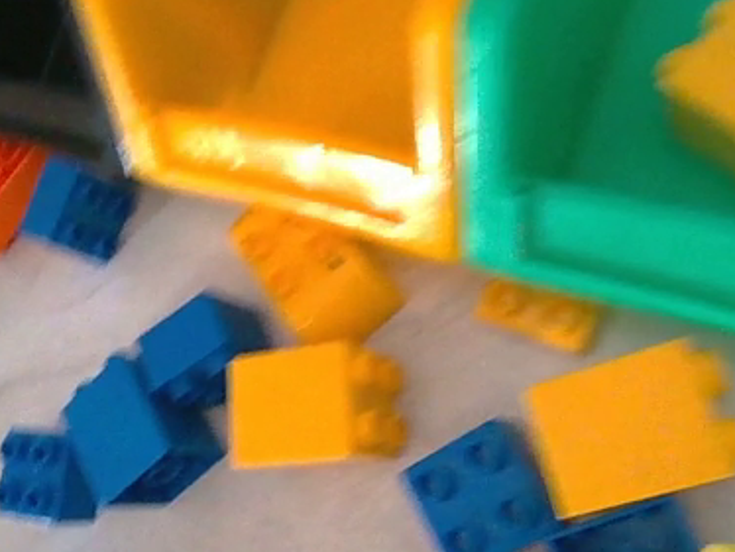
Estimate the true distance between pixel (193, 252) and the green bin at (584, 42). Write numbers in words.
Fifteen centimetres.

does the green bin at (584, 42) sit further than 40 centimetres away from the lens
True or false?
False.

Assess if pixel (427, 173) is at a larger distance from the camera than pixel (85, 395). True or false?
False.

Give the depth of pixel (456, 360) relative to the camera. Write numbers in words.
Twenty-three centimetres.

the camera and pixel (500, 384) less than 42 centimetres apart? True or false?
True.

Looking at this photo, what's the depth of pixel (193, 252)? Write numbers in words.
Twenty-eight centimetres.

How far does the camera sit from pixel (378, 52)? Write numbers in words.
Twenty-six centimetres.

